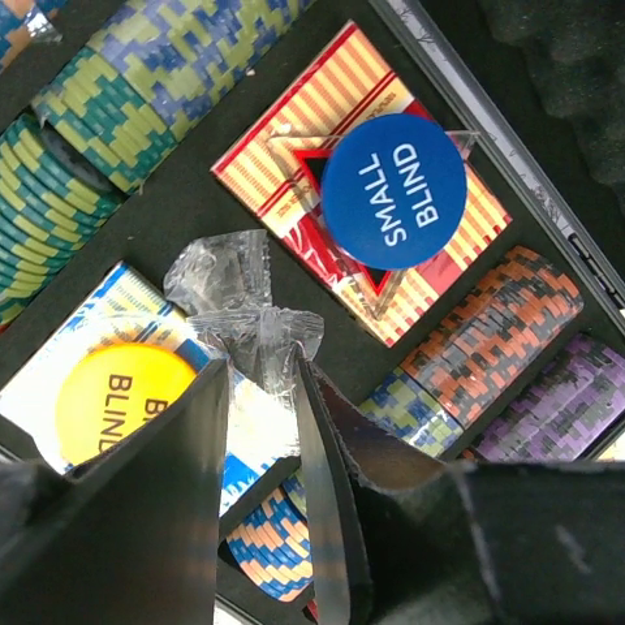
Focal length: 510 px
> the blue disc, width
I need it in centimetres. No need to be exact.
5 cm.
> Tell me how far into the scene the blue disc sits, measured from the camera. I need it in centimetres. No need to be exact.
16 cm.
